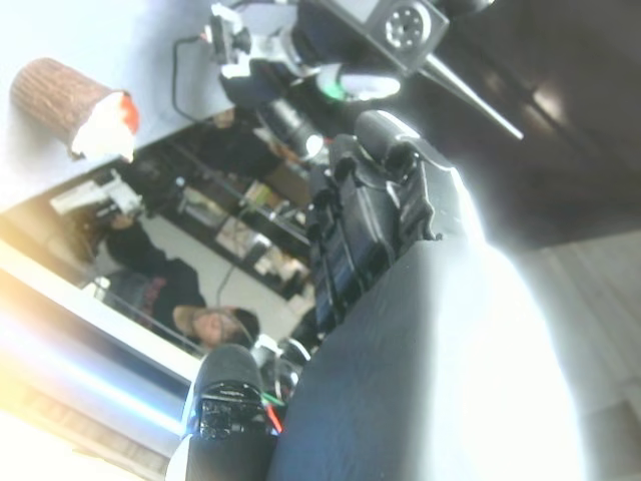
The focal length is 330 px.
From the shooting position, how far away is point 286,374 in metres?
0.455
